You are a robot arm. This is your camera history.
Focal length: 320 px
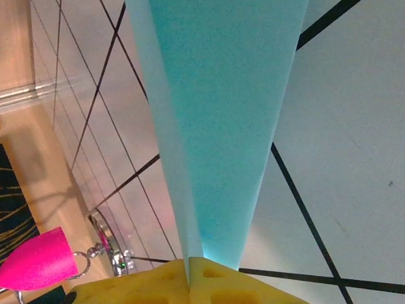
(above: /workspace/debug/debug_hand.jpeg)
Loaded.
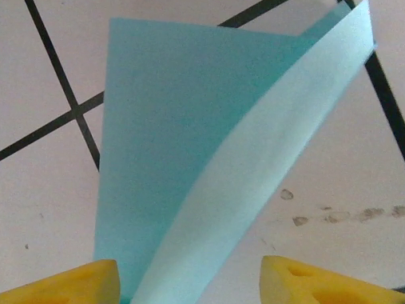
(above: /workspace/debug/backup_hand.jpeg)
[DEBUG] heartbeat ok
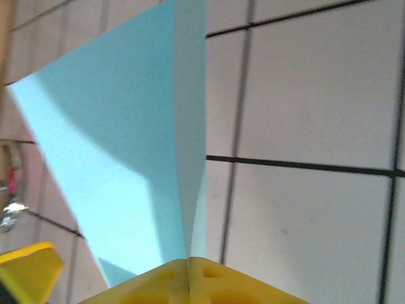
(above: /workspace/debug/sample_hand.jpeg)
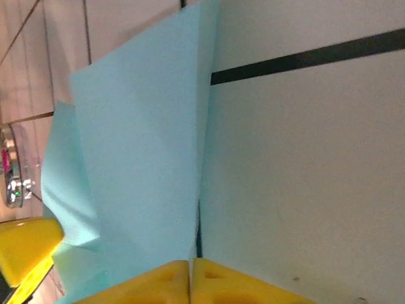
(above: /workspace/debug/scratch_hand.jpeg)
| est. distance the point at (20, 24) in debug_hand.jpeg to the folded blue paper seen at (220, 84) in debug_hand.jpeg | 51.2 centimetres |
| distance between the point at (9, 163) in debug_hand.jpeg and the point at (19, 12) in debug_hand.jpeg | 35.7 centimetres |
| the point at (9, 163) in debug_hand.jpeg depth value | 69.1 centimetres |
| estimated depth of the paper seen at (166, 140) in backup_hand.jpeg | 11.5 centimetres |
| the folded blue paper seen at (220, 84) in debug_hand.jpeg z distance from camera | 14.6 centimetres |
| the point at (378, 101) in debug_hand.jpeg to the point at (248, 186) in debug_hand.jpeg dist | 7.5 centimetres |
